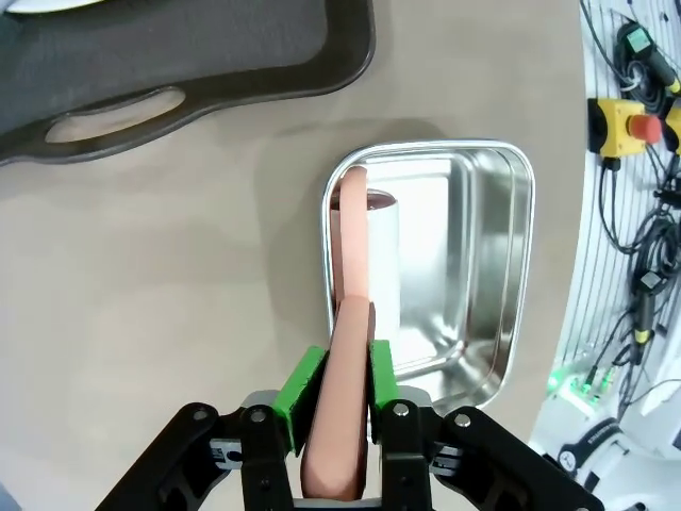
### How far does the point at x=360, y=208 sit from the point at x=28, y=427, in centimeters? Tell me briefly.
31.5 centimeters

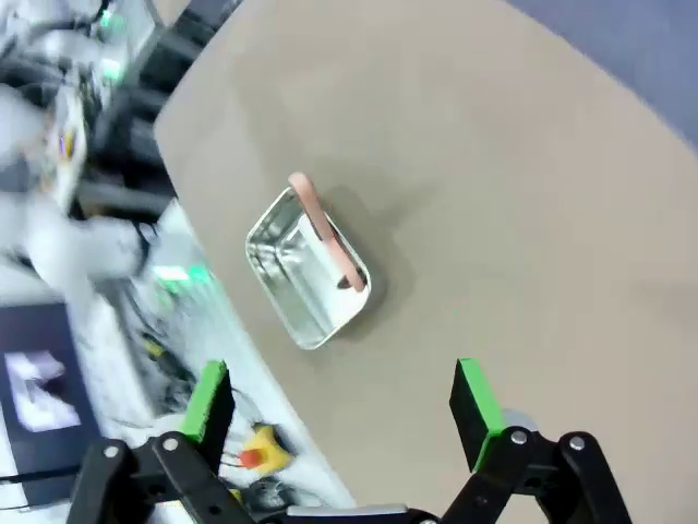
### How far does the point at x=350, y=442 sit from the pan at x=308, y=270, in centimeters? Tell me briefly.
23.6 centimeters

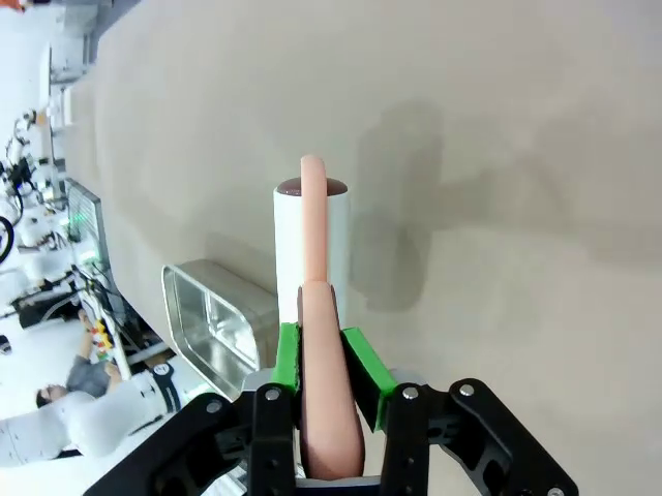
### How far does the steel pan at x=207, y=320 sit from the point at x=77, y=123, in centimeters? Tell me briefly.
160.1 centimeters

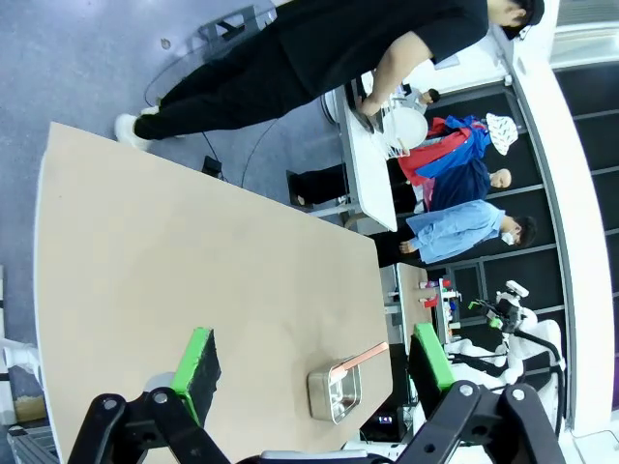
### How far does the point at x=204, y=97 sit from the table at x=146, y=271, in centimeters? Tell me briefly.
93.5 centimeters

